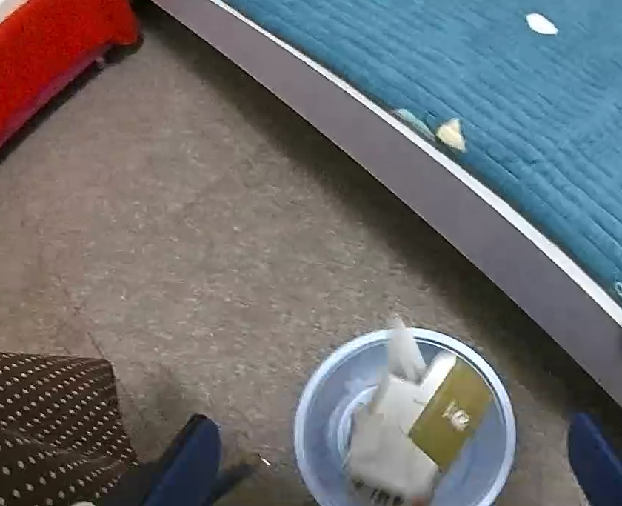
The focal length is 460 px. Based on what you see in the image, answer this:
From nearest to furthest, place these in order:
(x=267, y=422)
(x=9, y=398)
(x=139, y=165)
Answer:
(x=9, y=398) → (x=267, y=422) → (x=139, y=165)

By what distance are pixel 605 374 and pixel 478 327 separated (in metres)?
0.344

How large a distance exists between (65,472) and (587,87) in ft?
1.914

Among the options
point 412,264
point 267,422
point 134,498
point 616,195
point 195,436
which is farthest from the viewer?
point 412,264

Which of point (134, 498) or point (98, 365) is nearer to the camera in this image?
point (134, 498)

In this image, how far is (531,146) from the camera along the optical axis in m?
0.389

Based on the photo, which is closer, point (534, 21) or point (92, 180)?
point (534, 21)

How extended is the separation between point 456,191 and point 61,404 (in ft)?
1.382

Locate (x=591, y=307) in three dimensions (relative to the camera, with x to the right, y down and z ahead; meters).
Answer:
(0.259, 0.047, 0.364)

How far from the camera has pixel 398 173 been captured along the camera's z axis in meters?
0.520

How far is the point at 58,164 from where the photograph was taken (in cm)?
104.5

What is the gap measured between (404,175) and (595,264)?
9.39 inches

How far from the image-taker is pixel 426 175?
1.549ft

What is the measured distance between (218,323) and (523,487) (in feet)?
2.012

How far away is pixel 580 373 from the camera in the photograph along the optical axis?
0.688 m

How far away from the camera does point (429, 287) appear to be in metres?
0.791

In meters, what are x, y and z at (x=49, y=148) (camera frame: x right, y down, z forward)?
(-0.724, -0.292, 1.075)

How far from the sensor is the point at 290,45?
0.527m

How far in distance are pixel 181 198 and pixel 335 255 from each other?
35.9cm

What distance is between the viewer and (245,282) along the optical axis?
0.842 m

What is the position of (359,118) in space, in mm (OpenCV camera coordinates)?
(52, -154, 507)

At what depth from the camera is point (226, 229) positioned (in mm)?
893

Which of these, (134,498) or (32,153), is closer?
(134,498)
